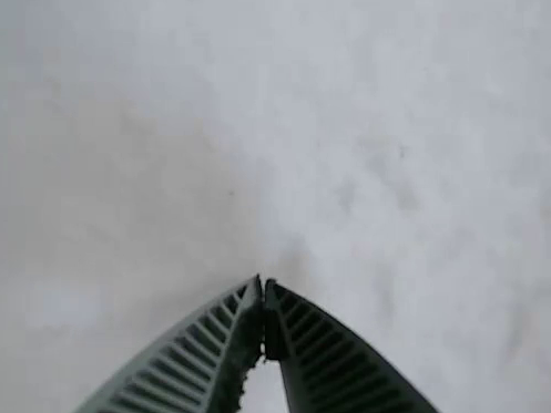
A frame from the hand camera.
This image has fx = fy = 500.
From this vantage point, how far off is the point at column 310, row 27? roughly 113 mm
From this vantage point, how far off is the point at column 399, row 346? roughly 128 mm
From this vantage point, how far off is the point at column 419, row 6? roughly 110 mm
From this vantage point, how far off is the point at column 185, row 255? roughly 126 mm
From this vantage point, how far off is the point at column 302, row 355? roughly 99 mm
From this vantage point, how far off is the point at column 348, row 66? roughly 114 mm
